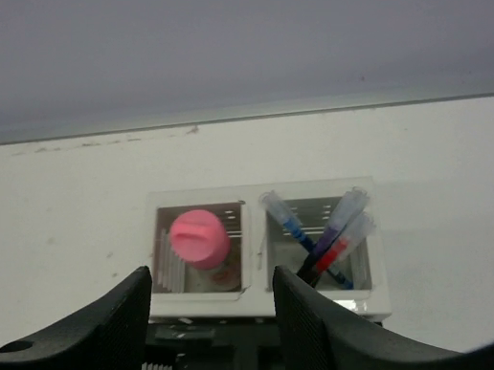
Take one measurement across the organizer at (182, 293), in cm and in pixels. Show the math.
True span ≈ 10.7 cm
Edge pixels: (261, 184), (270, 316)
Apparent span = √((270 - 261)² + (316 - 184)²) = 132 px
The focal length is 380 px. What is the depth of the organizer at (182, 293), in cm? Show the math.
Depth = focal length · true span / apparent span = 380 · 10.7 / 132 = 30.8 cm
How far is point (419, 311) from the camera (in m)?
0.370
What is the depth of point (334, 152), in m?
0.457
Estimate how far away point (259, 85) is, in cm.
49.6
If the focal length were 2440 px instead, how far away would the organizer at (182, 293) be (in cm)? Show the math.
Depth = focal length · true span / apparent span = 2440 · 10.7 / 132 = 197.8 cm
